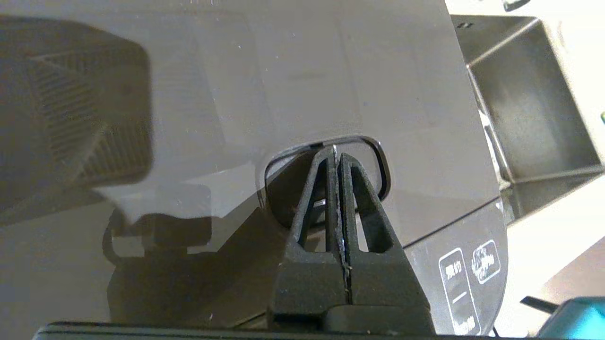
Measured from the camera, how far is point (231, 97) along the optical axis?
5.57 inches

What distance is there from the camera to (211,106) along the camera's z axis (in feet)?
0.46
